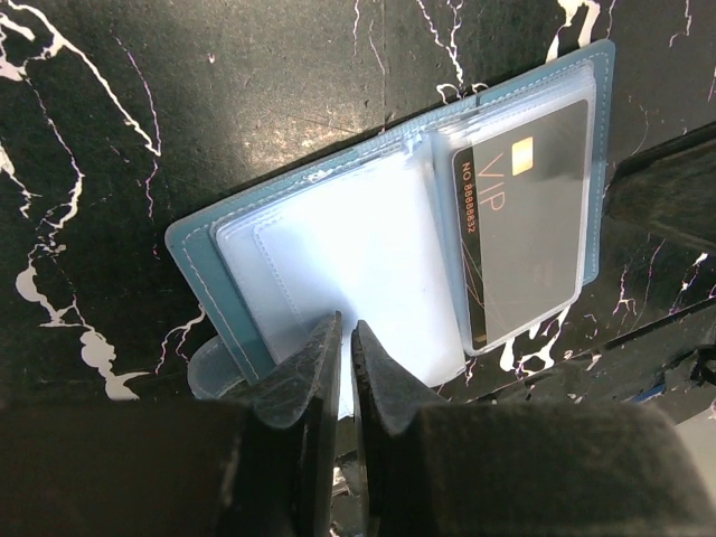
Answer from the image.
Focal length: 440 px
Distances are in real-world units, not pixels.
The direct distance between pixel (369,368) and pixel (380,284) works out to 0.06 meters.
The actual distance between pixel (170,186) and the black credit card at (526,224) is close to 0.12 meters.
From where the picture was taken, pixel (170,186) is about 0.11 meters away.
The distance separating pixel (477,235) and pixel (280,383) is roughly 0.09 meters.
